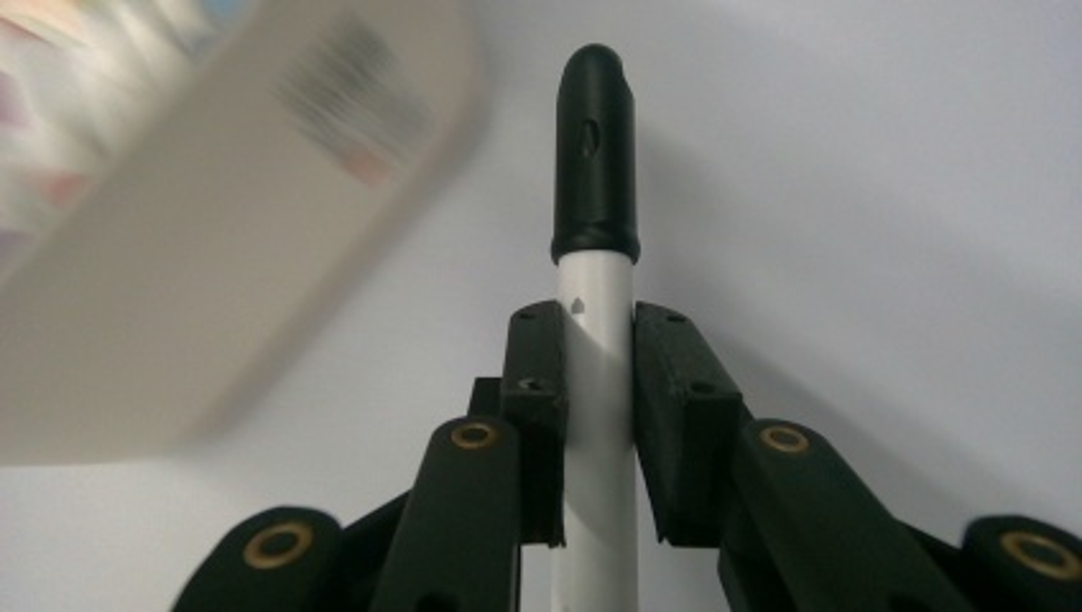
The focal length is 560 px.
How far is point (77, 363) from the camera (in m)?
0.11
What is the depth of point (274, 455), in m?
0.14
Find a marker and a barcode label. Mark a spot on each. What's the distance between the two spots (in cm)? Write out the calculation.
Marker: pixel (595, 240), depth ≈ 9.8 cm
Barcode label: pixel (350, 98), depth ≈ 12.1 cm
Difference in the image plane ≈ 6.2 cm
Depth difference = 12.1 - 9.8 = 2.3 cm
Total distance = sqrt(difference in the image plane^2 + depth difference^2) = sqrt(6.2^2 + 2.3^2) = 6.6 cm
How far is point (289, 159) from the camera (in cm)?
11.8
